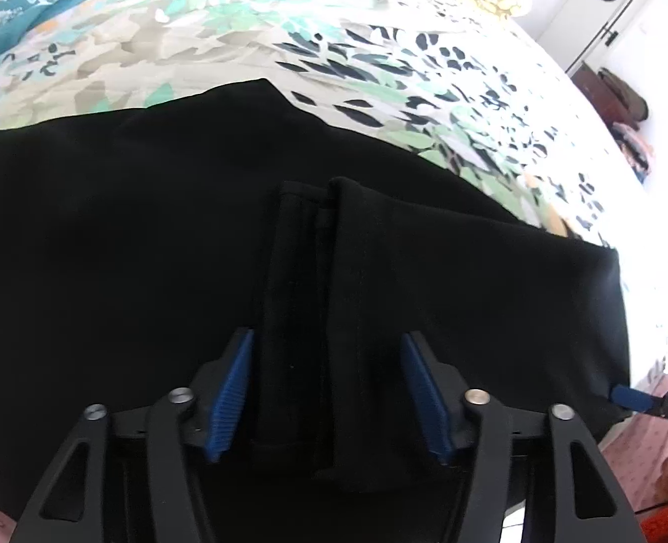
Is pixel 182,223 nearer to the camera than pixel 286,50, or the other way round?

The nearer one is pixel 182,223.

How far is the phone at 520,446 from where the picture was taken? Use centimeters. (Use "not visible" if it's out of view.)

not visible

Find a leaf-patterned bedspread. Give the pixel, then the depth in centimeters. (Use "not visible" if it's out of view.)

241,26, 26.3 centimeters

